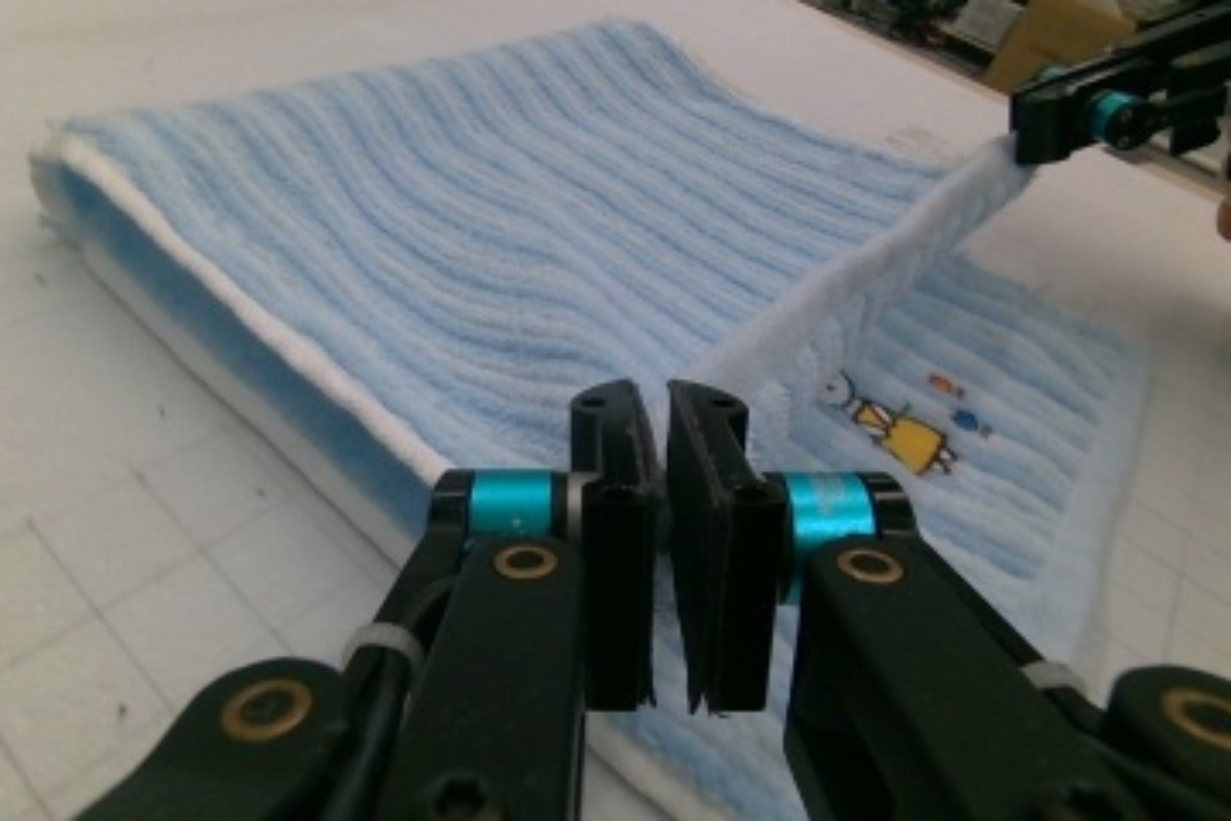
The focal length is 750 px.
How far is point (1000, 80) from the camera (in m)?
2.684
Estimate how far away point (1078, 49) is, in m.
2.487
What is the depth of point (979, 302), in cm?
27.7
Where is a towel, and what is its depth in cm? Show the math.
Location: (425, 244)
Opposite edges: (54, 224), (1144, 380)
Size in the image = √((1144 - 54)² + (380 - 224)²) = 1101 px
Actual size ≈ 35.3 cm
Distance = focal length · actual size / size in the image = 750 · 35.3 / 1101 = 24.0 cm
